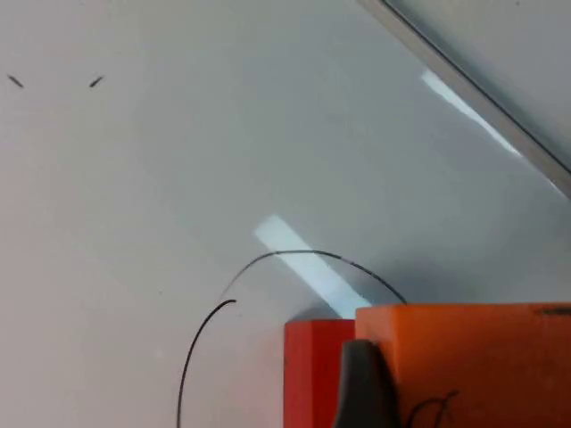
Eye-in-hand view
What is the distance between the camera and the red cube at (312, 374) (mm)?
204mm

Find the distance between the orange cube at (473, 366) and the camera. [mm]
103mm

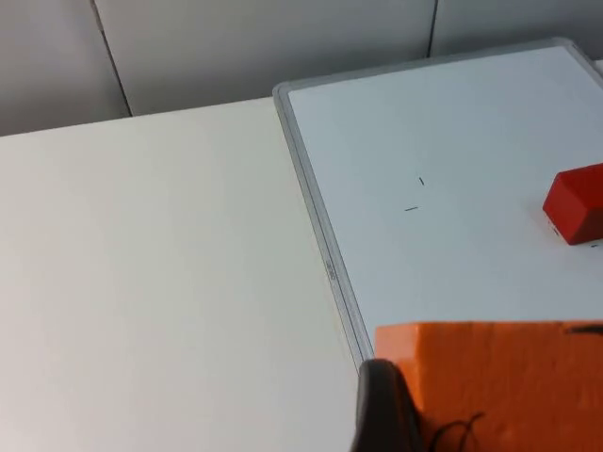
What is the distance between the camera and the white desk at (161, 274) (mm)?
542mm

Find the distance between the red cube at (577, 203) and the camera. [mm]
510mm

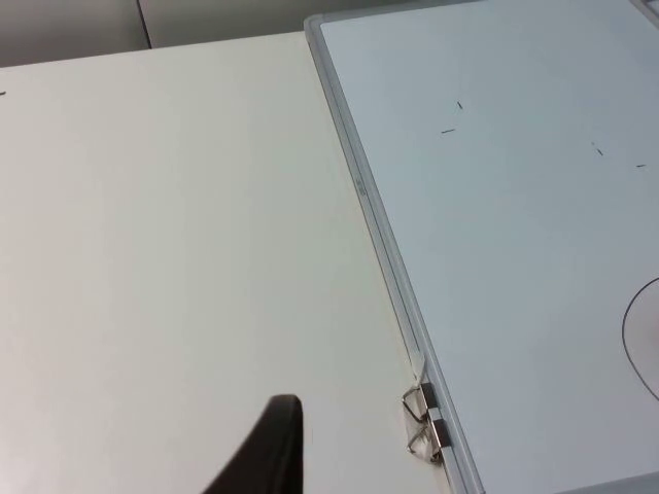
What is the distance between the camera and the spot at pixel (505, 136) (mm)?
589mm

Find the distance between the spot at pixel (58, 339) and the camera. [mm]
462mm

